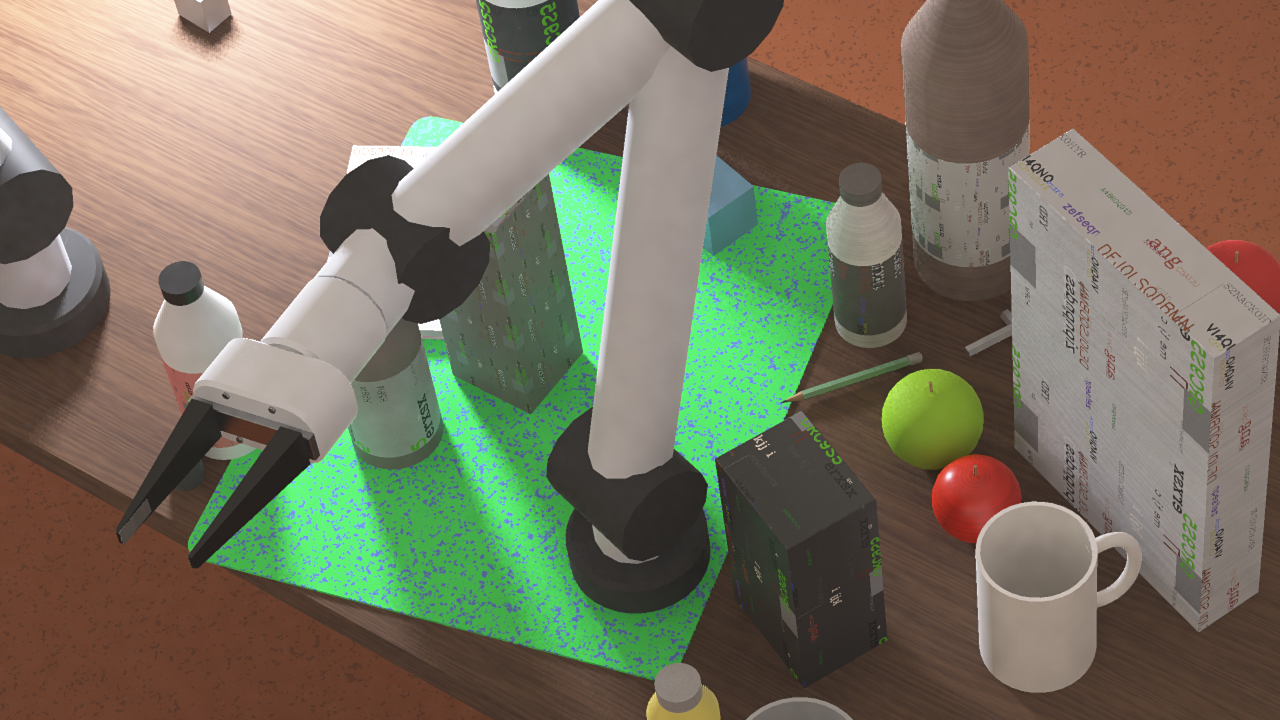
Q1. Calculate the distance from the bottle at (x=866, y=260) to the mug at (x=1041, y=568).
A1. 0.26 m

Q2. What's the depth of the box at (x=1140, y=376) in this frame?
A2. 2.08 m

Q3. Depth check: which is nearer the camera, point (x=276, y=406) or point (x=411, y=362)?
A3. point (x=276, y=406)

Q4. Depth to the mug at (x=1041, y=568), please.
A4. 2.22 m

